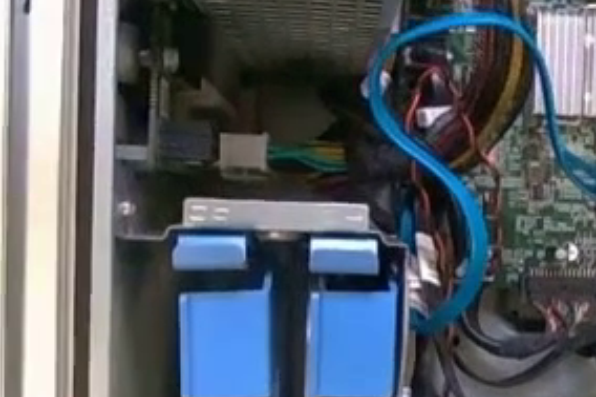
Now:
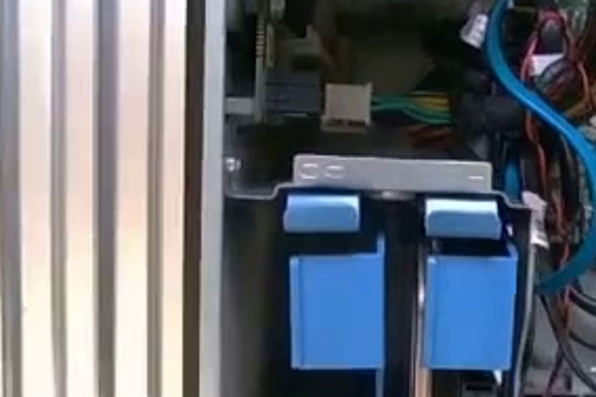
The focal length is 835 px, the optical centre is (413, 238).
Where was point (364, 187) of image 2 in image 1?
[250, 228]
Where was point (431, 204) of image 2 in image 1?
[314, 243]
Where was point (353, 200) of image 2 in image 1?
[240, 240]
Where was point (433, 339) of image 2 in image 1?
[318, 370]
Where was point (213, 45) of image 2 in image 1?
[103, 95]
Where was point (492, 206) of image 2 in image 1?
[371, 245]
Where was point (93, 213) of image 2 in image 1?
[1, 260]
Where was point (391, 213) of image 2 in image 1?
[281, 253]
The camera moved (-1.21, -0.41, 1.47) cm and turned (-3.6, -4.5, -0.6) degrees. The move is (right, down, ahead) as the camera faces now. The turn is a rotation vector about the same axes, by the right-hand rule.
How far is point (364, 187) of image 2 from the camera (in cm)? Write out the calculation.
In image 1: (250, 228)
Lens distortion: small
Without the rotation = (250, 228) rotated by (3.6, 4.5, 0.6) degrees = (317, 174)
Shift in x = 317 - 364 = -47 px
Pixels from centre = 317 - 413 = -96 px
Depth = (focal length · move right - pixels from centre · move ahead) / shift = (835 · (-1.21) - (-96) · 1.47) / (-47) = (-1010.35 - (-141.12)) / (-47) = -869.23 / (-47) = 18.5 cm
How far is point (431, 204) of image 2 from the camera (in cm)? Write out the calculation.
In image 1: (314, 243)
Lens distortion: small
Without the rotation = (314, 243) rotated by (3.6, 4.5, 0.6) degrees = (380, 190)
Shift in x = 380 - 431 = -51 px
Pixels from centre = 380 - 413 = -33 px
Depth = (focal length · move right - pixels from centre · move ahead) / shift = (835 · (-1.21) - (-33) · 1.47) / (-51) = (-1010.35 - (-48.51)) / (-51) = -961.84 / (-51) = 18.9 cm
